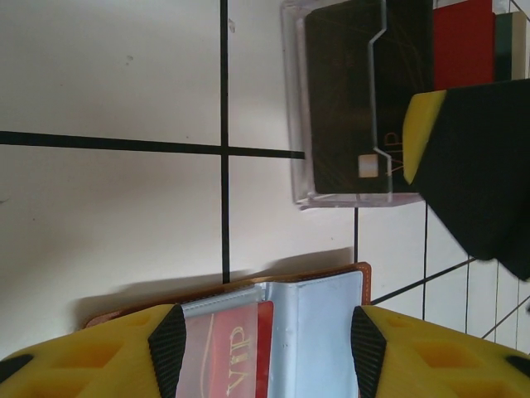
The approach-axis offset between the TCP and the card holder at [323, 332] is 6.0 cm.
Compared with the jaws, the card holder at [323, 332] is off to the right.
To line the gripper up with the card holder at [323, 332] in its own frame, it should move 3.1 cm right and 7.2 cm down.
